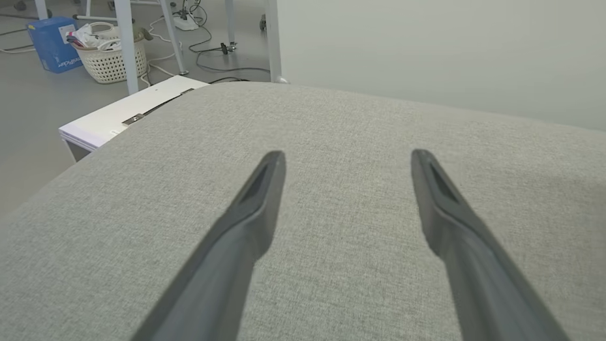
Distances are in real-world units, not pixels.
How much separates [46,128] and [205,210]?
1.097 m

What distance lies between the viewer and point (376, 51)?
604 millimetres

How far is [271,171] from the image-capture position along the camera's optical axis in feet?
0.316

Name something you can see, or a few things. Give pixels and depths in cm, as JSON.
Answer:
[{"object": "blue box", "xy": [51, 42], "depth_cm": 128.4}, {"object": "basket", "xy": [110, 58], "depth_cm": 120.6}]

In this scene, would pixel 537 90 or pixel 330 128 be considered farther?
pixel 537 90

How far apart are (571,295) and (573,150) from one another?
193mm

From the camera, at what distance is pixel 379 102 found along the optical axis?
0.404 meters

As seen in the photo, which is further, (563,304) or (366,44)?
(366,44)

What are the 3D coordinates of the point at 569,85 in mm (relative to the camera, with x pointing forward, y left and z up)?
(499, -469, 149)

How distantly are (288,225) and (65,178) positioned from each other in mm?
230

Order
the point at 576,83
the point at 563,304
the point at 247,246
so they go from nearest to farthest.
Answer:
1. the point at 247,246
2. the point at 563,304
3. the point at 576,83

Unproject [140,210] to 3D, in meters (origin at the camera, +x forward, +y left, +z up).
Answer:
(0.268, 0.128, -0.031)

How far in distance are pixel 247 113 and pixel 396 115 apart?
0.579ft

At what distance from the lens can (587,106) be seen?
50.7cm

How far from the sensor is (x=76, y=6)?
211.4cm

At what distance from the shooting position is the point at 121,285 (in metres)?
0.219

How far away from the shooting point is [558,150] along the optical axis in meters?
0.301

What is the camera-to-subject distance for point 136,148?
0.342 m
